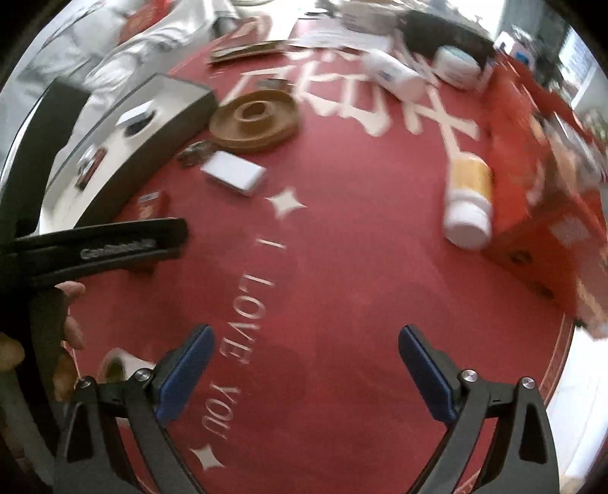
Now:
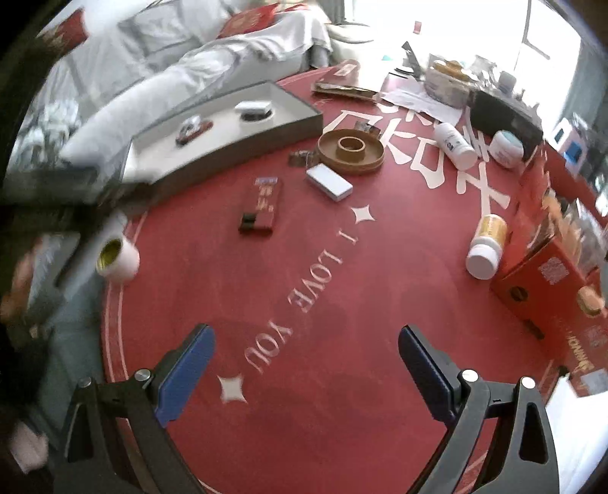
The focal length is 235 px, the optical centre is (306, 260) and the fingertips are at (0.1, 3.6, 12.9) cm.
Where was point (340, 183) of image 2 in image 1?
[247, 169]
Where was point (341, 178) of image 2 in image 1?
[247, 161]
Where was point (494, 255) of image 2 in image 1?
[482, 215]
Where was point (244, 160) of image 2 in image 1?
[145, 178]
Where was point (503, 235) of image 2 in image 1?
[487, 179]
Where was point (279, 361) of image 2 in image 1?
[238, 423]
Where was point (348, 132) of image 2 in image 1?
[248, 97]
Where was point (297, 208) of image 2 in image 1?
[199, 222]
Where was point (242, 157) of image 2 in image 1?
[140, 176]
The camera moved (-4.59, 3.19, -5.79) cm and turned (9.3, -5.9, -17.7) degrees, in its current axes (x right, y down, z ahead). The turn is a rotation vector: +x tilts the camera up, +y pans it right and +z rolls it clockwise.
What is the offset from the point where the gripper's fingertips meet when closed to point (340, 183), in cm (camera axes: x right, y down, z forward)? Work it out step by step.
Same point in image 1: (247, 169)
Lens distortion: too large to triangulate
Estimated depth ≈ 23.9 cm
Right of the camera ≈ 3.7 cm
Down from the camera ≈ -8.2 cm
From the fingertips = (right, down, depth) - fingertips = (3.7, -8.2, 23.9) - (0.1, 3.6, 12.9) = (3.6, -11.8, 11.0) cm
Between the fingers? no
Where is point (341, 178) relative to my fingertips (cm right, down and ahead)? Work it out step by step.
Same point in image 1: (247, 161)
Lens distortion: too large to triangulate
Estimated depth ≈ 24.2 cm
Right of the camera ≈ 3.8 cm
Down from the camera ≈ -8.9 cm
From the fingertips = (right, down, depth) - fingertips = (3.8, -8.9, 24.2) - (0.1, 3.6, 12.9) = (3.7, -12.5, 11.3) cm
Between the fingers? no
